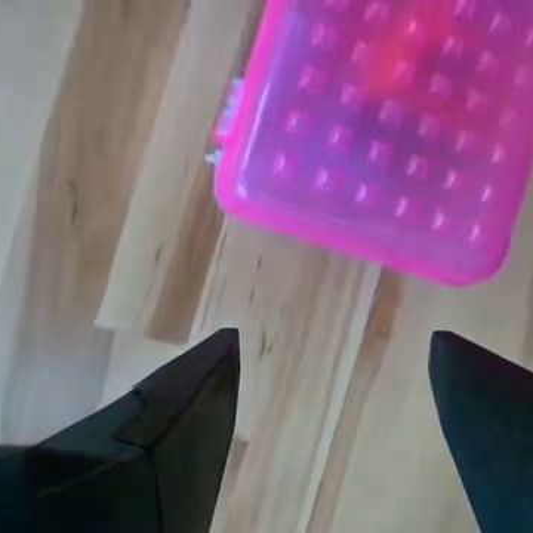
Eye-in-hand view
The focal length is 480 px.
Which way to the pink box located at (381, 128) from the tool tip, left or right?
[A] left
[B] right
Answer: [B]
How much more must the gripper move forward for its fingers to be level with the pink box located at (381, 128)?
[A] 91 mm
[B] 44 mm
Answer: [A]
